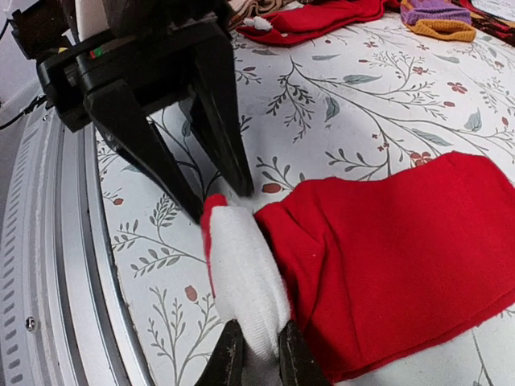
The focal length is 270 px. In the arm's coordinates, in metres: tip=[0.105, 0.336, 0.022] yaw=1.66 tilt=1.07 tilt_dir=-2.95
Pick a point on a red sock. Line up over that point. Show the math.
Red sock: at (394, 264)
Where the gripper would land: (270, 335)
Error right in the picture: about 0.057 m
Error up in the picture: about 0.022 m
Picture right, in the arm's axes = (cos(yaw), sin(yaw)) = (cos(1.66), sin(1.66)) = (-0.089, 0.996)
Picture up, in the arm's axes = (-sin(yaw), cos(yaw)) = (-0.996, -0.089)
Move = error right * picture right + error up * picture up = 0.057 * (-0.089, 0.996) + 0.022 * (-0.996, -0.089) = (-0.027, 0.055) m
Goal = tip + move = (0.105, 0.336) + (-0.027, 0.055) = (0.078, 0.391) m
Length of the move = sqrt((-0.027)^2 + 0.055^2) = 0.061 m
Already lined up (within 0.02 m)? 0.061 >= 0.02, so no
